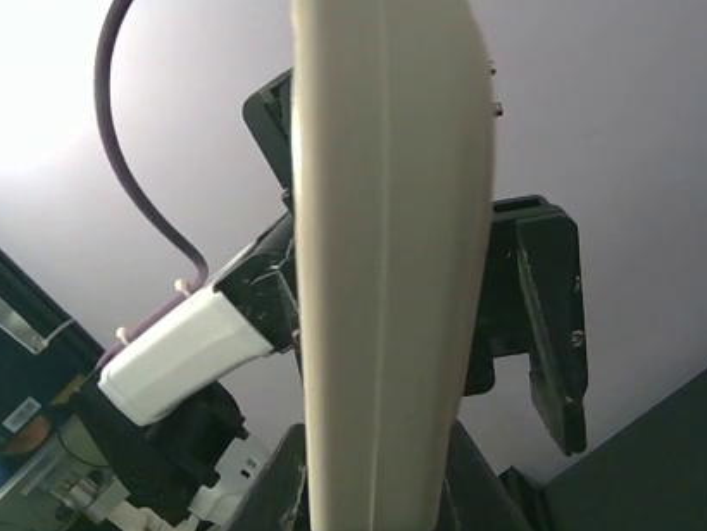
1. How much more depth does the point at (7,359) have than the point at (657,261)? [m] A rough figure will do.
0.16 metres farther.
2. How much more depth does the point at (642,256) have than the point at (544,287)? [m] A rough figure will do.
0.55 metres farther.
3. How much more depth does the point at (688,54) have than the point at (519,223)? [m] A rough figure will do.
0.46 metres farther.
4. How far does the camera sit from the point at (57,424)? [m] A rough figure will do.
Approximately 0.97 metres.
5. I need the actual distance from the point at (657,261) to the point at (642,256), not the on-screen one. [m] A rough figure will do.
Looks like 0.02 metres.
